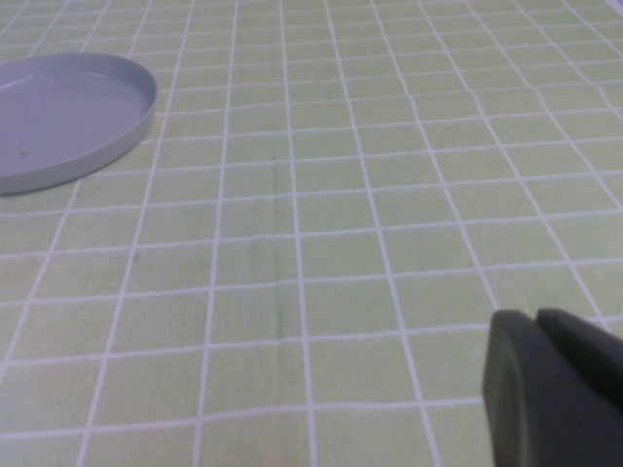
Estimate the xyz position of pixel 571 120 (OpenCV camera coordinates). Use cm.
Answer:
(20.1, -9.7, 45.7)

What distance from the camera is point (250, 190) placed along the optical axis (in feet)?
1.324

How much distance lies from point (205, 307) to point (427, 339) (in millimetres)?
120

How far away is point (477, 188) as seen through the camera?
0.396 metres

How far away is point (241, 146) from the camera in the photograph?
446mm

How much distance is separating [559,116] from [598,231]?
138mm

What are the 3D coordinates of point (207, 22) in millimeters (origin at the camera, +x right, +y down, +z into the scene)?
(-108, -236, 628)

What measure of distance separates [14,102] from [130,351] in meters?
0.313

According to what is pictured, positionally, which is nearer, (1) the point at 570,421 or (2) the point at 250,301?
(1) the point at 570,421

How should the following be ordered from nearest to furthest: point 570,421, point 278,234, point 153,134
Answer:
point 570,421 → point 278,234 → point 153,134

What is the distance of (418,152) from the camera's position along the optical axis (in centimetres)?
43.1

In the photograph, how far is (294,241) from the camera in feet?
1.190

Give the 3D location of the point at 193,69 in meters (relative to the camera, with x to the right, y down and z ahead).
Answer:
(-0.107, -0.163, 0.547)

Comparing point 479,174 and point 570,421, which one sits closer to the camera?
point 570,421

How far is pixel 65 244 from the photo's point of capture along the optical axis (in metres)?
0.368

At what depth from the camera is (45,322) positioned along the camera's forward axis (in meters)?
0.321

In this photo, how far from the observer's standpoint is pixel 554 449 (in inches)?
2.73

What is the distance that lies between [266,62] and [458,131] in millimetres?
203

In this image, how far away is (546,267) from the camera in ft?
1.110

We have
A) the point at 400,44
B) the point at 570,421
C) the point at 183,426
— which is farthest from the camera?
the point at 400,44

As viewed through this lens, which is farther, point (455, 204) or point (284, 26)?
point (284, 26)

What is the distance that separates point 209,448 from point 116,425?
0.151 ft

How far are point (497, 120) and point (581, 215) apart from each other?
12.1 centimetres
